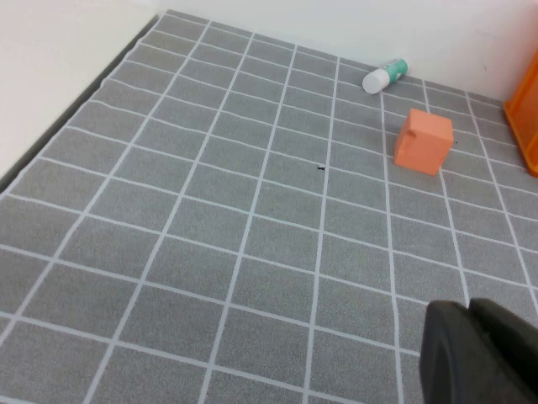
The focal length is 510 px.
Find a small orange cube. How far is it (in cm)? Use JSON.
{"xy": [424, 140], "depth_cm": 41.9}
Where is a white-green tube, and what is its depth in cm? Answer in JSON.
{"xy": [387, 75], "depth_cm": 54.2}
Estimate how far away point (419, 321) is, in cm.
30.7
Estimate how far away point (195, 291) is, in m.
0.288
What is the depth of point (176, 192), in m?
0.350
